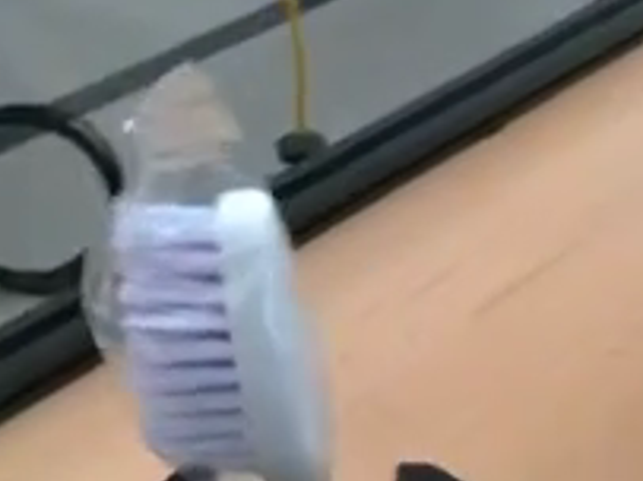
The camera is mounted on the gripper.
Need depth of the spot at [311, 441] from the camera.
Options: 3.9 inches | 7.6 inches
3.9 inches

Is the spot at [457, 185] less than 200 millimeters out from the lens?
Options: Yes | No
No

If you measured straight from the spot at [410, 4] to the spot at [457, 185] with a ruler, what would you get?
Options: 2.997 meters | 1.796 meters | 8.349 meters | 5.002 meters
1.796 meters

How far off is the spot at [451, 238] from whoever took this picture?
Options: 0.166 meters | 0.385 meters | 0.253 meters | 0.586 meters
0.385 meters

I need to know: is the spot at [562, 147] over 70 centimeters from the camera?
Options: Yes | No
No

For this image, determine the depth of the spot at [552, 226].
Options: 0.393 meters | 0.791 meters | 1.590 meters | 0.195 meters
0.393 meters

